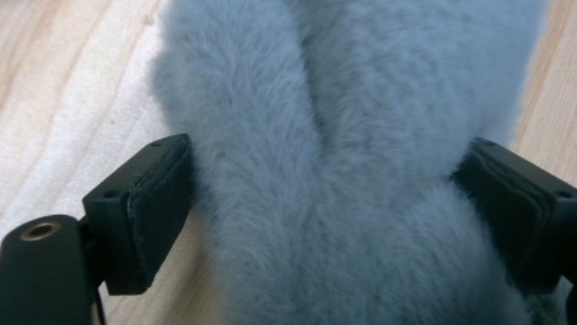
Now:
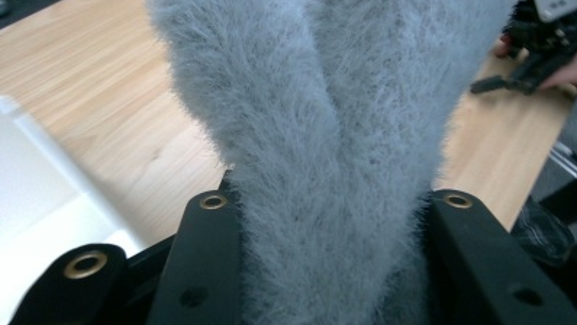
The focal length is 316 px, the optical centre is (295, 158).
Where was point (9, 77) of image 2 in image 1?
out of view
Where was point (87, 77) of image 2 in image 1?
out of view
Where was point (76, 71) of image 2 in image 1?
out of view
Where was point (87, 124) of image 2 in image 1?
out of view
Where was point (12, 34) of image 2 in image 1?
out of view
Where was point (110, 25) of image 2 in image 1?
out of view
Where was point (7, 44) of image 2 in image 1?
out of view
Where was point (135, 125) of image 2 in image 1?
out of view
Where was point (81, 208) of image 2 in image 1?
out of view
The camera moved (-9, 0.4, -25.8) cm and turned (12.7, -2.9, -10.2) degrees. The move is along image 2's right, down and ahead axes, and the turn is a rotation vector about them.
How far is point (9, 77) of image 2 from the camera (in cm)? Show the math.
Same point in image 1: out of view, so can't triangulate
Depth by eye ≈ 34.3 cm
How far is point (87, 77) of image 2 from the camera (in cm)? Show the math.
Same point in image 1: out of view, so can't triangulate
Depth by eye ≈ 35.9 cm
